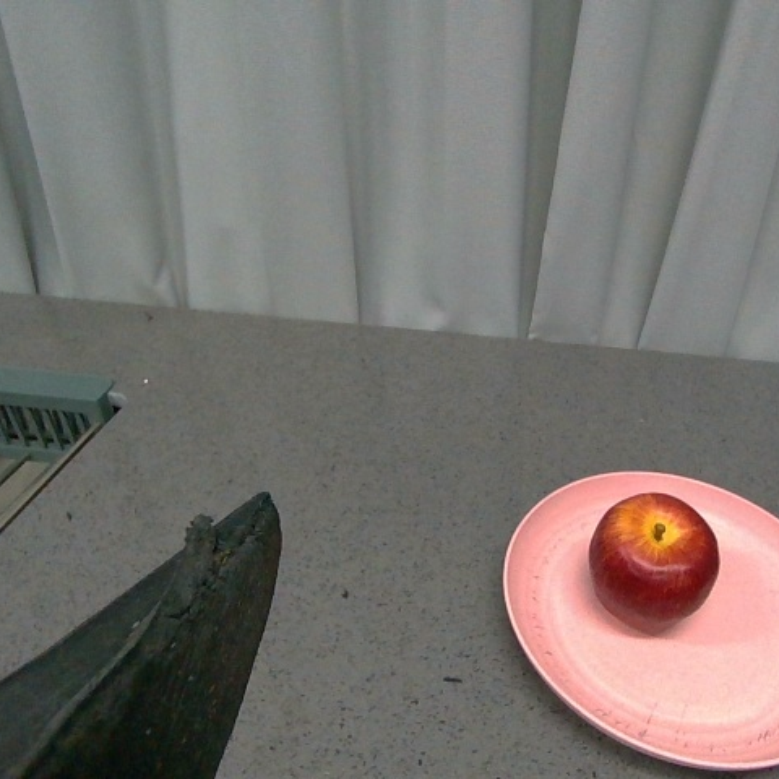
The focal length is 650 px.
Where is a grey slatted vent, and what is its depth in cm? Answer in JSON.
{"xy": [23, 422], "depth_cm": 63.6}
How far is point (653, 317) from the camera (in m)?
0.73
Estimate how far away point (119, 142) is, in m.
0.69
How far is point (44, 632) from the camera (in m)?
0.40
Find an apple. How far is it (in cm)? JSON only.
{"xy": [651, 560], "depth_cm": 38.5}
